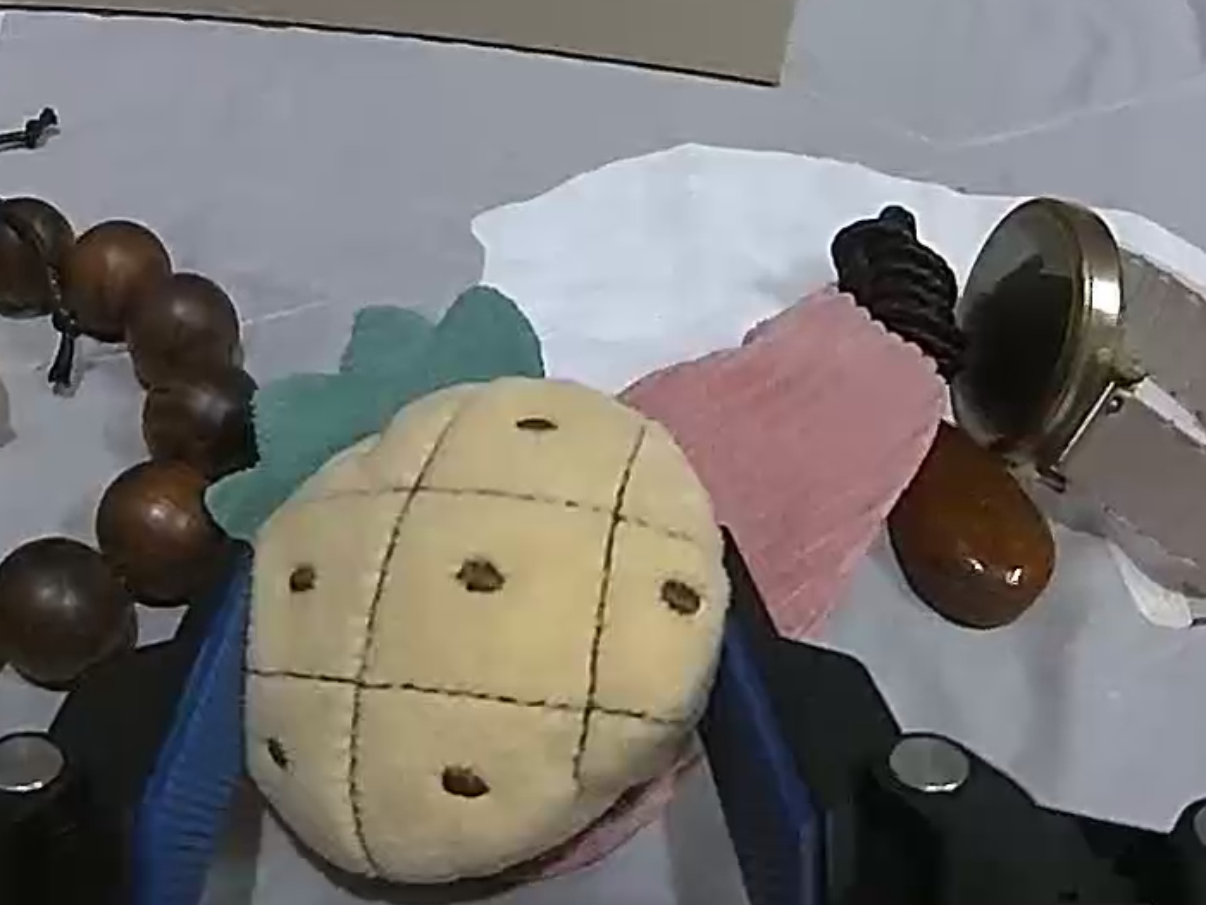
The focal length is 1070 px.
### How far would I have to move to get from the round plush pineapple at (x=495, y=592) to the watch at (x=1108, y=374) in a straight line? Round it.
10cm

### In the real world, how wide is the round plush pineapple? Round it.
5cm

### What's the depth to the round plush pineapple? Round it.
10cm

